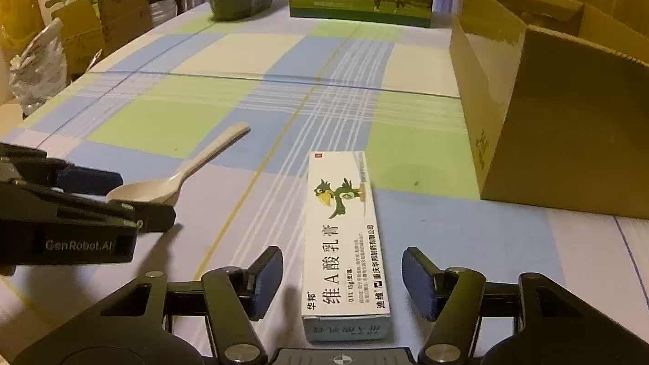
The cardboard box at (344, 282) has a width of 3.3 centimetres.
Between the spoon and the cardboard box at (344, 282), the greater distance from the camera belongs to the spoon.
